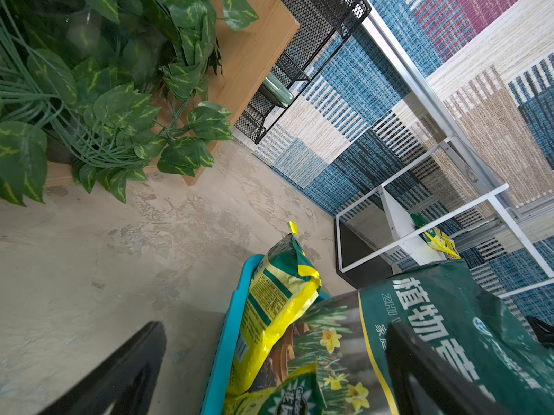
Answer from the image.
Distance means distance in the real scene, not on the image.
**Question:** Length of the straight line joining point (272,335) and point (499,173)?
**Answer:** 816 mm

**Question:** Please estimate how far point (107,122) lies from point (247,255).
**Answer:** 294 mm

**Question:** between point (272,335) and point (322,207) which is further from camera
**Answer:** point (322,207)

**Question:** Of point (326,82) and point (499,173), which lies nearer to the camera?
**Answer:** point (326,82)

